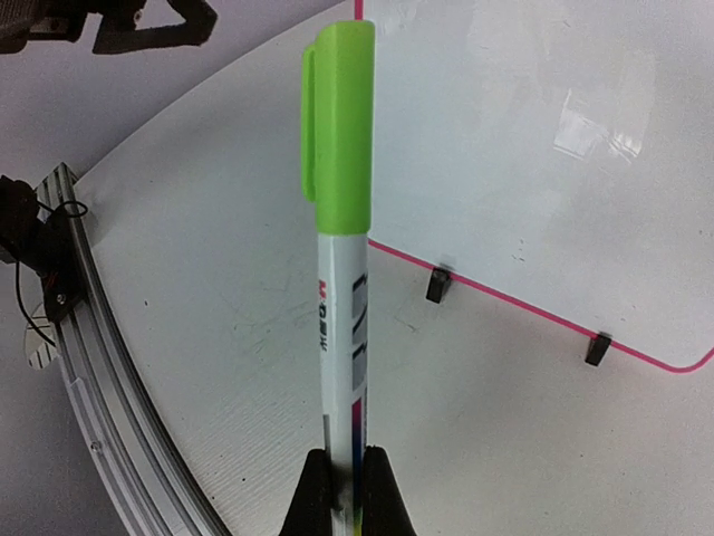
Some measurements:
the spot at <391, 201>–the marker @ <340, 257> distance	24.9 centimeters.
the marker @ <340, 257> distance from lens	7.2 centimeters.
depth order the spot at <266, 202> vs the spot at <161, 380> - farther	The spot at <266, 202>.
